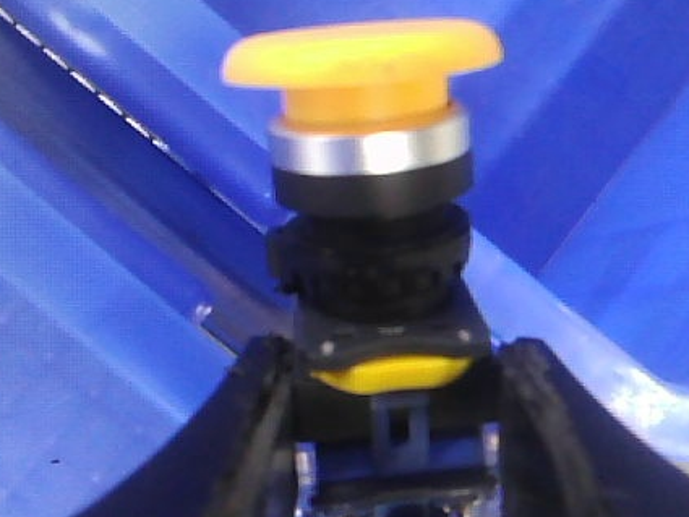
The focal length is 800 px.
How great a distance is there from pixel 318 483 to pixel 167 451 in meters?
0.021

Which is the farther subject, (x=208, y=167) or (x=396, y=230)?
(x=208, y=167)

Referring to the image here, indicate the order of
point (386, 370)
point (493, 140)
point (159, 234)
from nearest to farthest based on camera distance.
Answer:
point (386, 370) < point (159, 234) < point (493, 140)

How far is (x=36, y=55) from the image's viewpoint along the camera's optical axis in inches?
8.34

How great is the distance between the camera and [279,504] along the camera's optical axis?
7.3 cm

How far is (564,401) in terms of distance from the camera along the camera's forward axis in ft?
0.323

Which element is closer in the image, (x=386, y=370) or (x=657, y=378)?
(x=386, y=370)

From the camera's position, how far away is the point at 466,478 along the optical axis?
0.077 metres

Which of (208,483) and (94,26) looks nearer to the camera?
(208,483)

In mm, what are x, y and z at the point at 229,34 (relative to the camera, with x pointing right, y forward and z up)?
(-23, 163, 46)

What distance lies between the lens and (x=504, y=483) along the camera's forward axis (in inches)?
2.98

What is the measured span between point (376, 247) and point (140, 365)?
6.6 centimetres

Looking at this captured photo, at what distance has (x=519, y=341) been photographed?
0.118m

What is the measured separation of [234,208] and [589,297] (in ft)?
0.446

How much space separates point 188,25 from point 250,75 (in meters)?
0.063

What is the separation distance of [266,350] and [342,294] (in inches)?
0.64

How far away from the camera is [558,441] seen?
0.088 metres

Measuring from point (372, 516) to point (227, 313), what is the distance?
0.119 metres

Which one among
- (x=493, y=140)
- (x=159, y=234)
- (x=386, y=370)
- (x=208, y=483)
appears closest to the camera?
(x=208, y=483)

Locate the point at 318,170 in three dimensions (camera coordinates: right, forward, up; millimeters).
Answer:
(-3, 107, 12)

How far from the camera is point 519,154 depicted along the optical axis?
0.345 m

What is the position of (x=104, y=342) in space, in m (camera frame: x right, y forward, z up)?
(-0.045, 0.155, -0.016)

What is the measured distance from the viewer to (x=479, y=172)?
1.125ft
